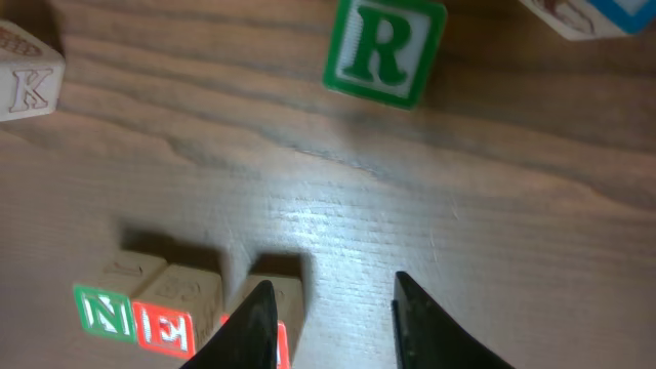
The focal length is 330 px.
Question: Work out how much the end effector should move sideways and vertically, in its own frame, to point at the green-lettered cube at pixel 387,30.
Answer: right 18 millimeters; up 71 millimeters

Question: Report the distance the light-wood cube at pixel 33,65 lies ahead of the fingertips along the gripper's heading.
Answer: 69 millimeters

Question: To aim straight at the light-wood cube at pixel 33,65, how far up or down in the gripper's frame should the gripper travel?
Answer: up 59 millimeters

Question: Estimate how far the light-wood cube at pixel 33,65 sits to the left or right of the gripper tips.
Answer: left 119 millimeters

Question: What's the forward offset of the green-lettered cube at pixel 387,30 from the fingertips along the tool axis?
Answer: 32 millimeters

